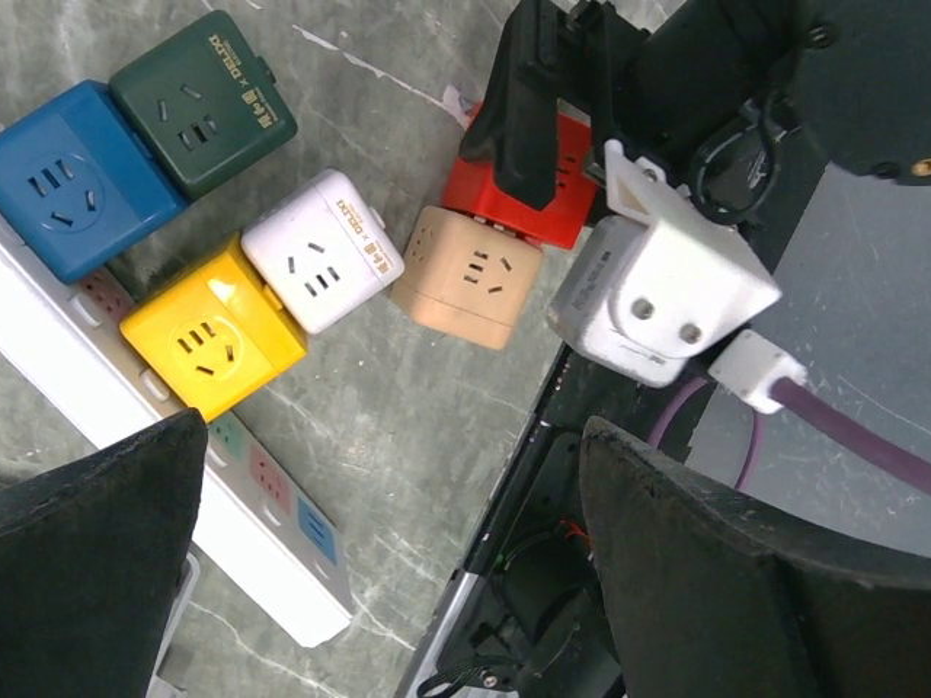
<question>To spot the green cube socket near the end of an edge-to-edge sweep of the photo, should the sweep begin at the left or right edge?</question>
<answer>Right.</answer>
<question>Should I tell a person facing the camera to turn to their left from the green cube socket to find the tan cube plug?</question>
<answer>Yes.</answer>
